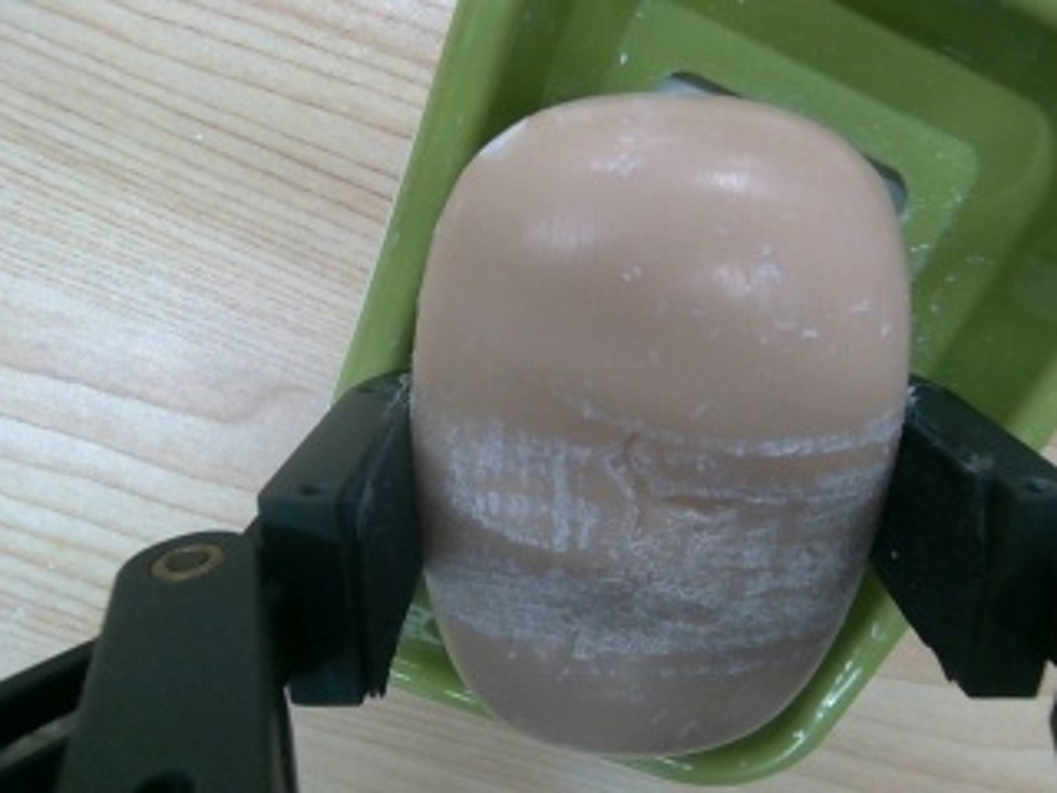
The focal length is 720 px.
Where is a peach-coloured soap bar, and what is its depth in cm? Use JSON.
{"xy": [662, 365], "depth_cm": 6.6}
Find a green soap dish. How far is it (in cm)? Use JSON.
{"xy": [1042, 113], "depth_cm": 10.2}
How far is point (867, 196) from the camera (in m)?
0.071
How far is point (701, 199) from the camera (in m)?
0.064
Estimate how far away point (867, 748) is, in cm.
16.7
